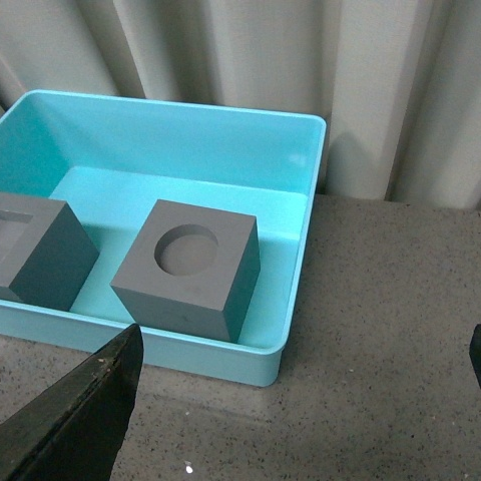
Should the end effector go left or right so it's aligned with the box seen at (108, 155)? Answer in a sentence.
Relative to my fingers, the box seen at (108, 155) is on my left.
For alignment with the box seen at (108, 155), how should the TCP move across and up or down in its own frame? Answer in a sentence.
The alignment correction needed for the box seen at (108, 155) in the tool frame is 7.7 inches left and 2.9 inches down.
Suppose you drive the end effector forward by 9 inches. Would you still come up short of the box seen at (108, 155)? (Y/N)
Y
